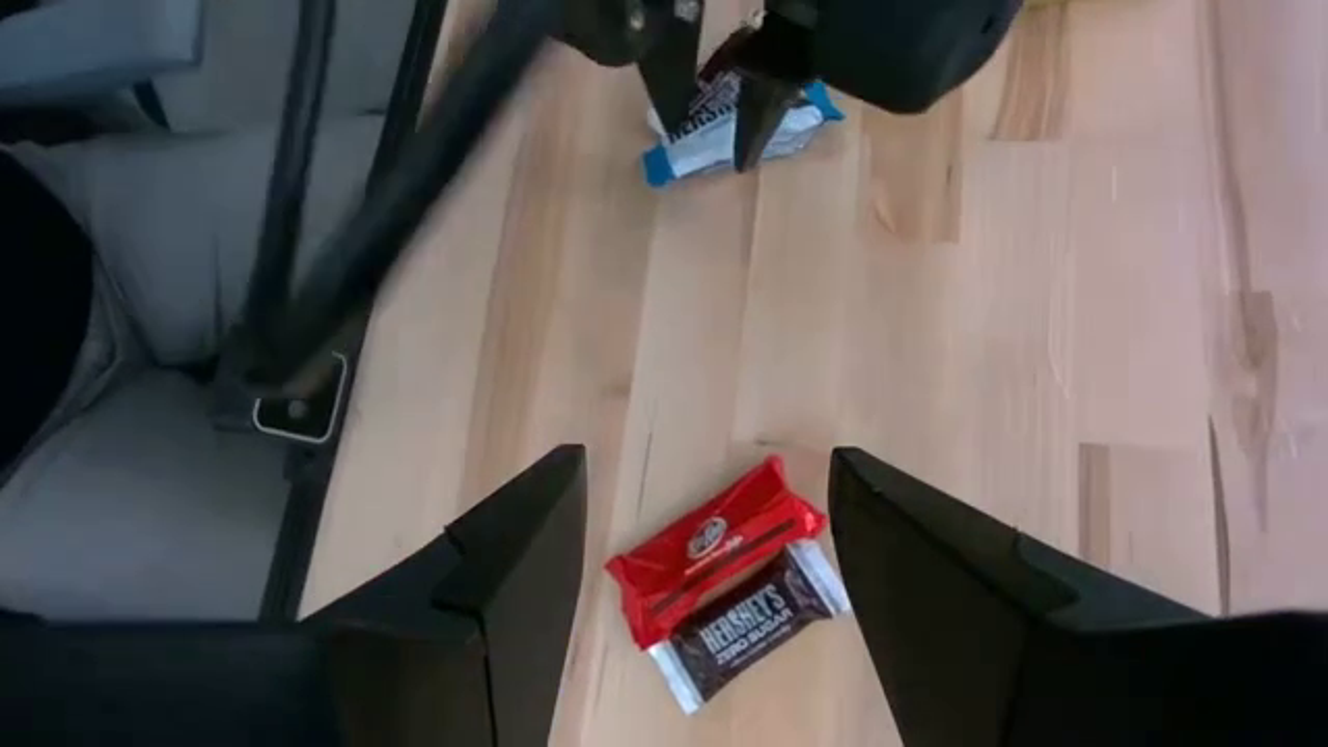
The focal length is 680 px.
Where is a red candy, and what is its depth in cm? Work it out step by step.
Pixel: (735, 532)
Opposite edges: (624, 608), (798, 496)
Apparent size = √((798 - 624)² + (608 - 496)²) = 207 px
Real size ≈ 8.1 cm
Depth = focal length × real size / apparent size = 680 × 8.1 / 207 = 26.6 cm
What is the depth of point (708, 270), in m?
0.30
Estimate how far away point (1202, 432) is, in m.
0.24
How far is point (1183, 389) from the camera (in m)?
0.25
